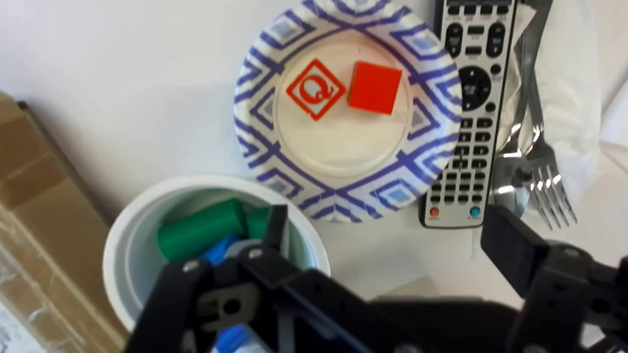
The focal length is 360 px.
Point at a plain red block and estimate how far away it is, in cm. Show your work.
Pixel: (376, 88)
Opposite edges: (368, 112), (379, 65)
Span in the image = √((379 - 368)² + (112 - 65)²) = 48 px
Actual span ≈ 3.2 cm
Depth = focal length × actual span / span in the image = 360 × 3.2 / 48 = 24.0 cm
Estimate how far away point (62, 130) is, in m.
0.269
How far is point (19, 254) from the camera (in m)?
0.227
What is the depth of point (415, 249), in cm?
30.3
